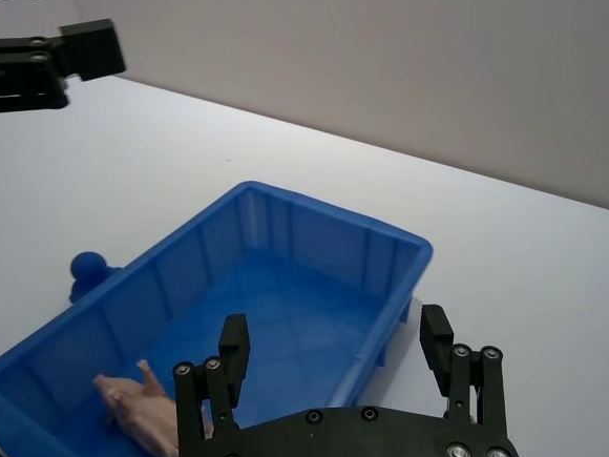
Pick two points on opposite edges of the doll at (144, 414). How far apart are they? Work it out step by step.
Actual size ≈ 3.2 cm
Edges: (122, 429), (168, 398)
Apparent size = √((168 − 122)² + (429 − 398)²) = 55 px
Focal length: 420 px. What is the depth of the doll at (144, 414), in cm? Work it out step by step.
Depth = focal length × actual size / apparent size = 420 × 3.2 / 55 = 24.4 cm
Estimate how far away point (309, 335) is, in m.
0.326
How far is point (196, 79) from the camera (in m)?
0.691
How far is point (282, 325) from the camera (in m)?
0.334
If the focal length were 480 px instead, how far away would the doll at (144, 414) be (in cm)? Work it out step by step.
Depth = focal length × actual size / apparent size = 480 × 3.2 / 55 = 27.9 cm
